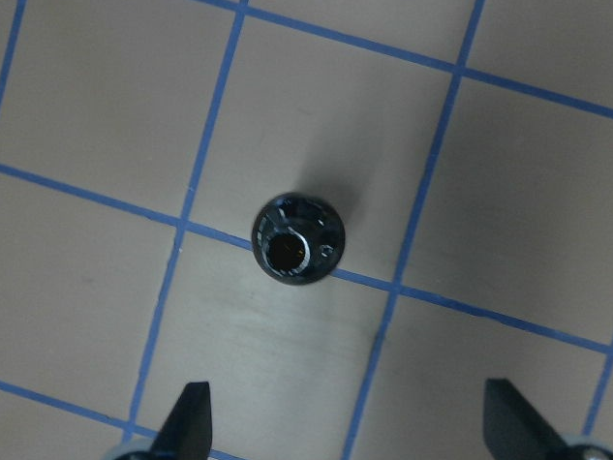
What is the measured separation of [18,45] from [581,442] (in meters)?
0.76

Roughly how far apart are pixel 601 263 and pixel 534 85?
0.665ft

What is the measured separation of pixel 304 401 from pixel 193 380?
127mm

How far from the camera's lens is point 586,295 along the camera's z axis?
0.47 meters

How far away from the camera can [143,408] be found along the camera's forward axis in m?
0.51

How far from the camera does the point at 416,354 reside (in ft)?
1.60

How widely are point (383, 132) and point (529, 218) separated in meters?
0.18

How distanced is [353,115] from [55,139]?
33.0cm

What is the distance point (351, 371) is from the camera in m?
0.49

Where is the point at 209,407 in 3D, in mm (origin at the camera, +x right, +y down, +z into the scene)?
(-32, 58, 148)

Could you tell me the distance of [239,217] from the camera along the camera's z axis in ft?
1.61

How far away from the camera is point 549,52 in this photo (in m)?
0.46

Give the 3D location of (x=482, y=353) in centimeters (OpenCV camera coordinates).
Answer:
(19.1, 13.5, 48.4)

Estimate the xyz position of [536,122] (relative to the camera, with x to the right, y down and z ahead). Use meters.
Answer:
(0.243, -0.113, 0.469)

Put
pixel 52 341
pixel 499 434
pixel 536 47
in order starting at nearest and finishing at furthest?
pixel 499 434 < pixel 536 47 < pixel 52 341

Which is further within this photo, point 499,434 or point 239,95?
point 239,95

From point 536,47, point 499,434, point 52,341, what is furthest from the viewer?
point 52,341

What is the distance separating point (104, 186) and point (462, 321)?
16.52 inches

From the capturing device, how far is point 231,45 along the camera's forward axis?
0.48 m

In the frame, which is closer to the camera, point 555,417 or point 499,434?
point 499,434

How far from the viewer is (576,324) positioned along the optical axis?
47.7cm

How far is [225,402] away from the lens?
50.2 centimetres
